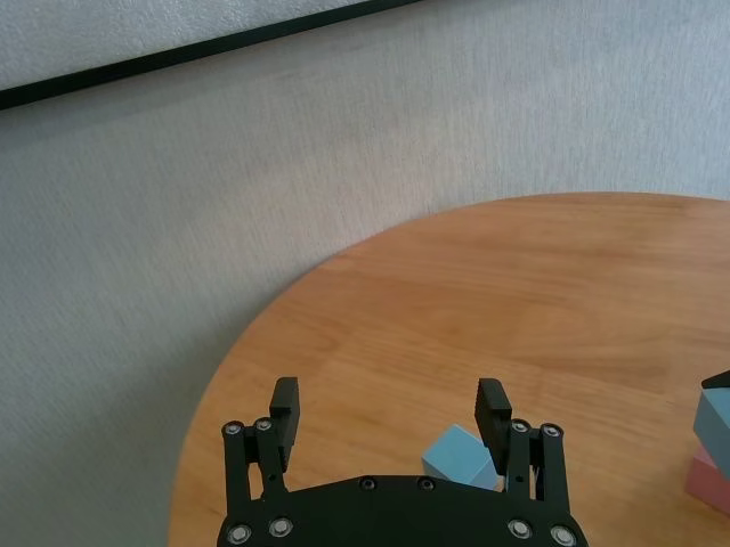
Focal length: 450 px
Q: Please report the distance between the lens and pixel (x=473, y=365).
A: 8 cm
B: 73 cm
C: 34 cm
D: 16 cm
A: C
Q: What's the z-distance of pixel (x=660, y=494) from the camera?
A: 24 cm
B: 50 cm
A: A
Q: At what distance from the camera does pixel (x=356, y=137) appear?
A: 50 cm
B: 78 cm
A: A
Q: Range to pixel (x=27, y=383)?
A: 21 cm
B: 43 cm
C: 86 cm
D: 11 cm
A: B
